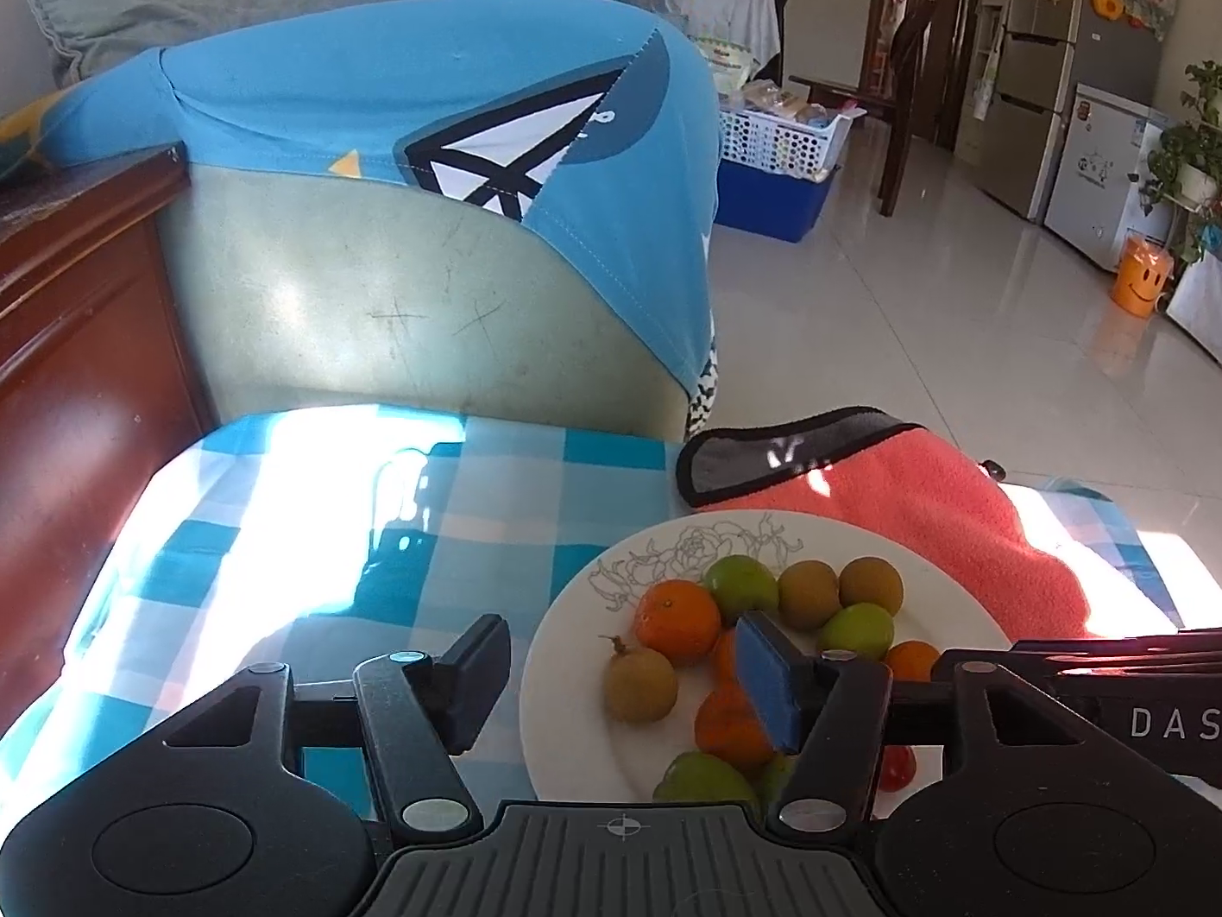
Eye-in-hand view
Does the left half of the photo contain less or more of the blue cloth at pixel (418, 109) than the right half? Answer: more
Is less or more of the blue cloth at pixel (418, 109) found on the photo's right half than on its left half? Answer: less
